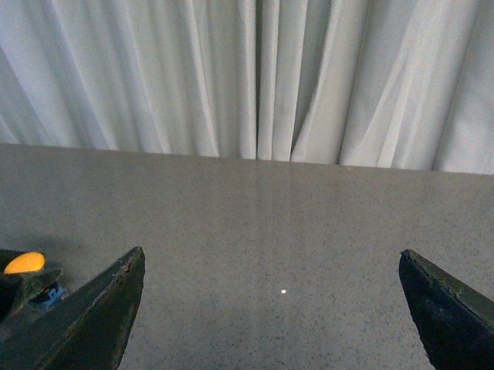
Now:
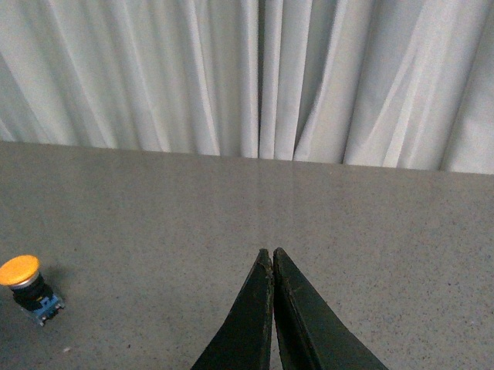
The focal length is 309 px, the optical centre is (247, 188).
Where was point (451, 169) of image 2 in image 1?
[443, 169]
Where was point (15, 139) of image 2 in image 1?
[18, 141]
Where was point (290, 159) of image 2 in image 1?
[287, 160]
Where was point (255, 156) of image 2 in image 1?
[253, 158]
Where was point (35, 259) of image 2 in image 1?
[41, 256]
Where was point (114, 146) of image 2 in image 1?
[116, 148]
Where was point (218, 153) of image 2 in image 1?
[217, 155]
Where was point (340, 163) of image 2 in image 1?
[336, 164]
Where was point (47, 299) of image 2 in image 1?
[54, 290]
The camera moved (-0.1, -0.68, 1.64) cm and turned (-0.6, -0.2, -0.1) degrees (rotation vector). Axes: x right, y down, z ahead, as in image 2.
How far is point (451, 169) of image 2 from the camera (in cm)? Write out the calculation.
In image 1: (443, 169)
Lens distortion: small
With the camera's turn undone = (443, 169) rotated by (0.6, 0.2, 0.1) degrees = (445, 166)
Parallax in x = 445 - 451 = -6 px, too small to triangulate
Depth ~ 58.6 cm
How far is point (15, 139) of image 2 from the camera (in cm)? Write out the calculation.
In image 1: (18, 141)
Lens distortion: small
With the camera's turn undone = (18, 141) rotated by (0.6, 0.2, 0.1) degrees = (19, 137)
Parallax in x = 19 - 15 = 4 px, too small to triangulate
Depth ~ 77.8 cm
